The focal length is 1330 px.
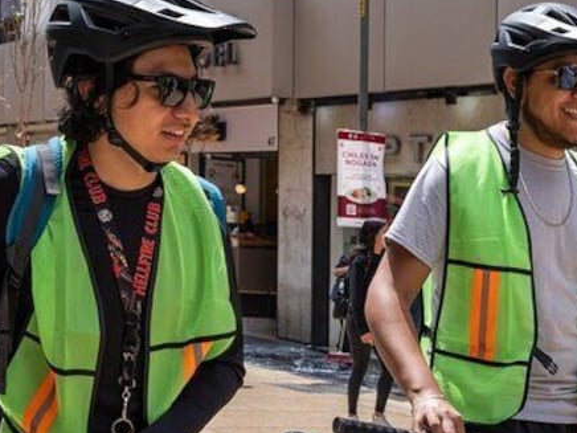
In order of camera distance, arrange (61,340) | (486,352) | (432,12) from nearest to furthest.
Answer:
(61,340) < (486,352) < (432,12)

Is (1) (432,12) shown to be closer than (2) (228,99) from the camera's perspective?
Yes

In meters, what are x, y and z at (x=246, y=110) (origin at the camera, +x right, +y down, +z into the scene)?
(-0.56, -1.41, 17.70)

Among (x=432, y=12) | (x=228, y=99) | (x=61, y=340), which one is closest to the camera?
(x=61, y=340)

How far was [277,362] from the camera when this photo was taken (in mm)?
15262

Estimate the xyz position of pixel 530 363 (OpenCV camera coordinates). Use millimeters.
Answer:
(592, 360, 3257)

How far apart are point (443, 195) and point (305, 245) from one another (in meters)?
13.5

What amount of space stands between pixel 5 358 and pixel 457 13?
11.5 meters

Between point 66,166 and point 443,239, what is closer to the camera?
point 66,166

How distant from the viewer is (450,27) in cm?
1375

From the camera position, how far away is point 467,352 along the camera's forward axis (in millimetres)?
3277

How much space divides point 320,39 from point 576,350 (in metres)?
12.6

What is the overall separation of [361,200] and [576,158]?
9652 millimetres

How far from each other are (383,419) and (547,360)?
7535 mm

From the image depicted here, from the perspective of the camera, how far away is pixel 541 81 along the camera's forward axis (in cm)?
335

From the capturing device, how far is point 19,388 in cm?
264

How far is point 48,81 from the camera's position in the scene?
21358 millimetres

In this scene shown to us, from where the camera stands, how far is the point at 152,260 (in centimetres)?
267

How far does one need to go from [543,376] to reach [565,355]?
8 cm

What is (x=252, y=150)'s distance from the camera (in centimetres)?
1766

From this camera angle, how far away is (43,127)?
2212 centimetres

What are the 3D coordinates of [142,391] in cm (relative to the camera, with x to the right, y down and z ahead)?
(-29, 34, 264)

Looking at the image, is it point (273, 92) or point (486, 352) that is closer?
point (486, 352)
